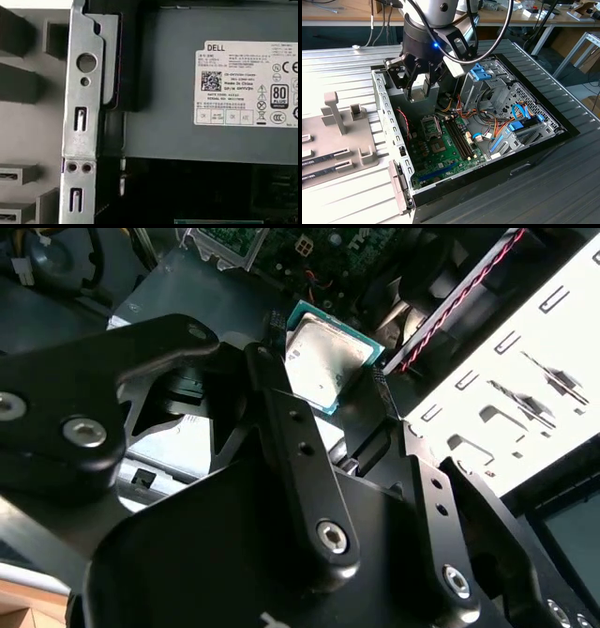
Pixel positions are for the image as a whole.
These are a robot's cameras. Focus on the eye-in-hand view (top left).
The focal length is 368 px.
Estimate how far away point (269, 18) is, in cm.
18.4
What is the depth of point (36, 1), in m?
0.36
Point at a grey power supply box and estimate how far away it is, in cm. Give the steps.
Position in the image: (247, 95)
Edge pixels: (252, 162), (258, 4)
Span in the image = √((258 - 252)² + (162 - 4)²) = 158 px
Actual span ≈ 7.9 cm
Distance from the camera = focal length × actual span / span in the image = 368 × 7.9 / 158 = 18.4 cm
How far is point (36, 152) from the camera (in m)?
0.34
